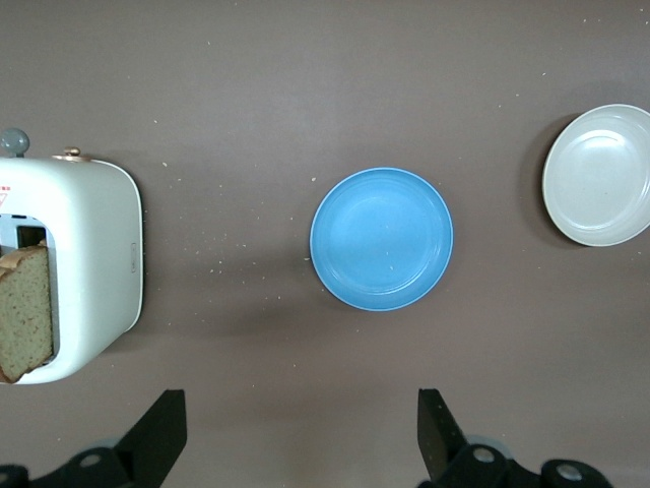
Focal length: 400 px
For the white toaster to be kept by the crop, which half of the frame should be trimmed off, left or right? right
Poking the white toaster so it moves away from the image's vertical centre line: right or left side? right
